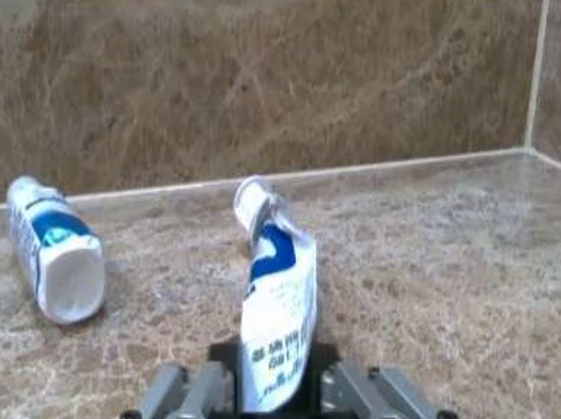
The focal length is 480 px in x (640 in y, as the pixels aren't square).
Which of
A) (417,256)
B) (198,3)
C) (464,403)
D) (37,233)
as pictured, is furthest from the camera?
(198,3)

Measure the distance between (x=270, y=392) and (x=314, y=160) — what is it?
0.258 metres

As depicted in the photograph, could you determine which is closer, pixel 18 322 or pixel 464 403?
pixel 464 403

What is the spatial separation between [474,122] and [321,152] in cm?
15.0

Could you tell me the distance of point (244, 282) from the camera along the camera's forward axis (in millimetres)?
282

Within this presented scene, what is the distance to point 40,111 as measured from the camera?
36.1cm

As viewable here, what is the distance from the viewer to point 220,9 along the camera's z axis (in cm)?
37.6

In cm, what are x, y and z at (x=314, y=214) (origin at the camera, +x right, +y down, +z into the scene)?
(2.4, 0.3, 35.7)

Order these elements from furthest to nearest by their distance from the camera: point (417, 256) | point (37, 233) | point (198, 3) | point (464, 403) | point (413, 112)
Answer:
point (413, 112), point (198, 3), point (417, 256), point (37, 233), point (464, 403)

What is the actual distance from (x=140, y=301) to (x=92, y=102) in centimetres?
16.3

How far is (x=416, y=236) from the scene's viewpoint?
330mm

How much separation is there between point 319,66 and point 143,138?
15.6 centimetres

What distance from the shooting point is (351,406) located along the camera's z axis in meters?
0.152

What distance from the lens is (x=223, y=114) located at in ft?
1.305

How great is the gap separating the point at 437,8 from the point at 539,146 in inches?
5.53

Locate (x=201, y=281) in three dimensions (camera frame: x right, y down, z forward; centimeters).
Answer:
(-4.8, 3.3, 28.3)

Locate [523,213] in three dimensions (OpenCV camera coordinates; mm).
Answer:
(176, 2, 358)

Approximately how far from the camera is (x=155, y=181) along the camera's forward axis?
0.397 metres

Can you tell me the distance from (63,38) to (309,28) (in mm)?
196

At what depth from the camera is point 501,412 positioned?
0.202m

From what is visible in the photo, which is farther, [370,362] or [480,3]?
[480,3]

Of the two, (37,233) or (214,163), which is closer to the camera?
(37,233)

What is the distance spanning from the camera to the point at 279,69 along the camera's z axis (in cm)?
40.0
